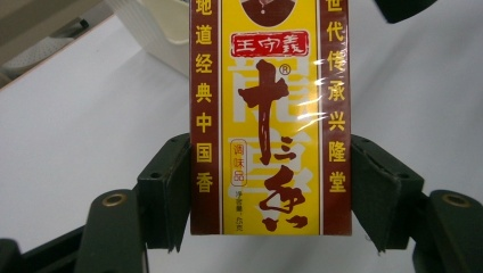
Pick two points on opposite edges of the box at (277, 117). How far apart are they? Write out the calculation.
True span ≈ 5.1 cm
Edge pixels: (191, 117), (349, 117)
Span in the image = 349 - 191 = 158 px
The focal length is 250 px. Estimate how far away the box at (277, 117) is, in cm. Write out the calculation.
Distance from the camera = focal length · true span / span in the image = 250 · 5.1 / 158 = 8.1 cm
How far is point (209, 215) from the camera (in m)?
0.082
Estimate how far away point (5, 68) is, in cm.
140.1
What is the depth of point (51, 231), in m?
0.188
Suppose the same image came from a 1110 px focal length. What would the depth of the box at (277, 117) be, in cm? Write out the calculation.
Distance from the camera = focal length · true span / span in the image = 1110 · 5.1 / 158 = 35.8 cm
